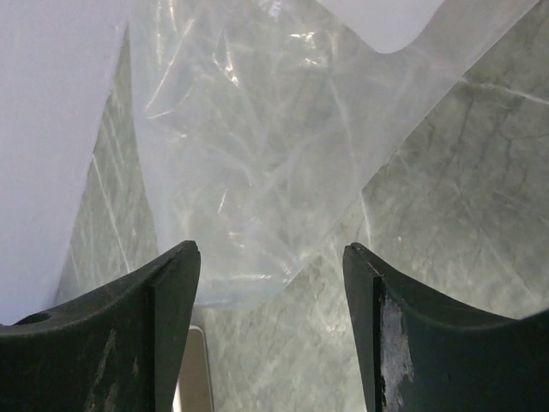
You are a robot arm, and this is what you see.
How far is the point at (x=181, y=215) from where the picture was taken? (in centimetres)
31 centimetres
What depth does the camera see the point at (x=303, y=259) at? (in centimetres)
22 centimetres
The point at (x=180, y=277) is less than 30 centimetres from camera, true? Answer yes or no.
yes
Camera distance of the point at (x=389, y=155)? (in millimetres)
178 millimetres
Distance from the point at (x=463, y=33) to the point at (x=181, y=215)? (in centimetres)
24 centimetres
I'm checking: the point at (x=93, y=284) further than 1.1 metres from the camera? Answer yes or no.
no
